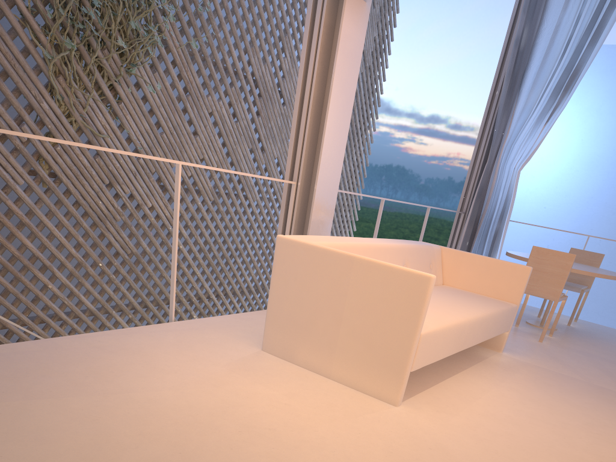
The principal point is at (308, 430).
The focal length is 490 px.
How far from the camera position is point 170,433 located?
1005mm

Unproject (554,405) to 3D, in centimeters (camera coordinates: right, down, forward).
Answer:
(79, -8, 158)

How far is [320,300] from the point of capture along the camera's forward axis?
4.56ft

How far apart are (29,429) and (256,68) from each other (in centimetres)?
365

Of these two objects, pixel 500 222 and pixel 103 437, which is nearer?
pixel 103 437

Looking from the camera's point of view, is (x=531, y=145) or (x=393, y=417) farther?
(x=531, y=145)

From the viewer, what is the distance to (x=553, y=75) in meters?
2.85

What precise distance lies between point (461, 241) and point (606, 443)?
7.57ft

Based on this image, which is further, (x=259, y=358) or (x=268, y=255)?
(x=268, y=255)

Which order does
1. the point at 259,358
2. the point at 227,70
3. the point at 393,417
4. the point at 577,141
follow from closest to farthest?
the point at 393,417 < the point at 259,358 < the point at 227,70 < the point at 577,141

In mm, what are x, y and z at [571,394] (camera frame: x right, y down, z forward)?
(910, -121, 1707)

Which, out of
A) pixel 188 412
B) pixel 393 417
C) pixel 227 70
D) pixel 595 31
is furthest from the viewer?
pixel 227 70

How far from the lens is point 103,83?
261 centimetres

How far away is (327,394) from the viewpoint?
4.37 ft

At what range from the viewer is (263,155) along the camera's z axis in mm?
3916

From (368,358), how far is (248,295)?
3.29 m

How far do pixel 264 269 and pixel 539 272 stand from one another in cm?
273

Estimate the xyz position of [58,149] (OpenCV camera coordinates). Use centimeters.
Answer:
(-128, -144, 254)

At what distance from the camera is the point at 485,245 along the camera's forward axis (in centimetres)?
333

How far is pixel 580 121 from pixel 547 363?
26.5 feet

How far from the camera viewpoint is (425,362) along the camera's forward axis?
4.50 ft

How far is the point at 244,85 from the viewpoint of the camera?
11.4 feet

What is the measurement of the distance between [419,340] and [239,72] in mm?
3160
